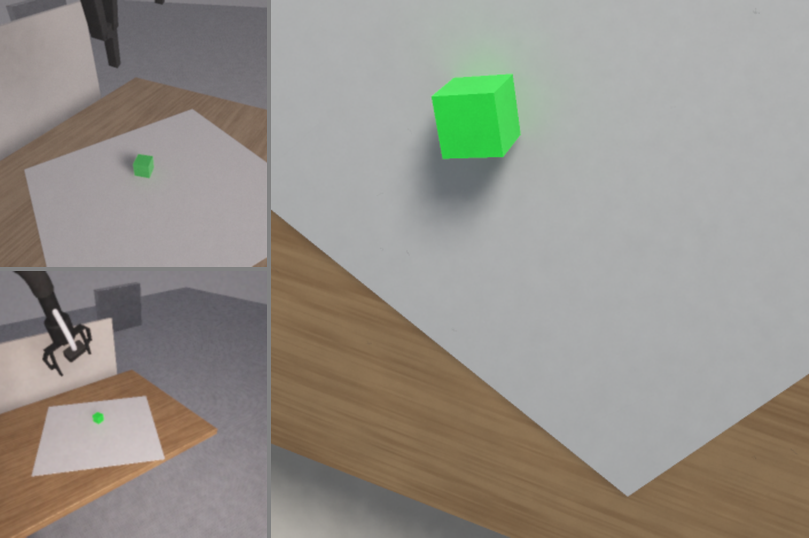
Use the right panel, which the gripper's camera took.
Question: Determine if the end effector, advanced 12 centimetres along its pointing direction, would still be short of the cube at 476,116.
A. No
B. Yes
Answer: B.

